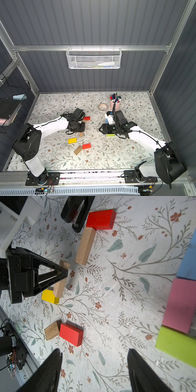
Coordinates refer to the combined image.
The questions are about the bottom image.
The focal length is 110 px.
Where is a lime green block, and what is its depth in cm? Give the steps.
Pixel: (187, 352)
Edges: (183, 362), (193, 338)
Size in pixels = √((193 − 183)² + (362 − 338)²) = 26 px
Physical size ≈ 3.0 cm
Distance = focal length × physical size ÷ size in pixels = 110 × 3.0 ÷ 26 = 12.7 cm
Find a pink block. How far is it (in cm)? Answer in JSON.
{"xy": [182, 305], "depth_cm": 13.8}
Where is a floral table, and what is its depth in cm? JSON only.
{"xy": [112, 300], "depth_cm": 20.9}
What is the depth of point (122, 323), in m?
0.196
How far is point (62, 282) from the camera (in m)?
0.237
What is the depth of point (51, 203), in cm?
35.1
